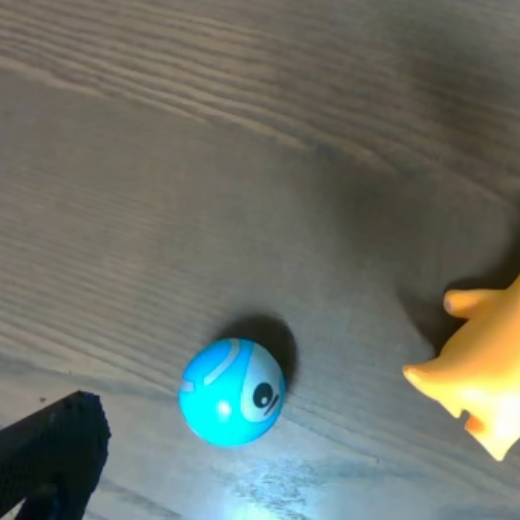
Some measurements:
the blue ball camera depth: 26.1 cm.
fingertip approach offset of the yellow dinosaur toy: 13.4 cm.
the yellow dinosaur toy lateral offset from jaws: Right: 9.3 cm.
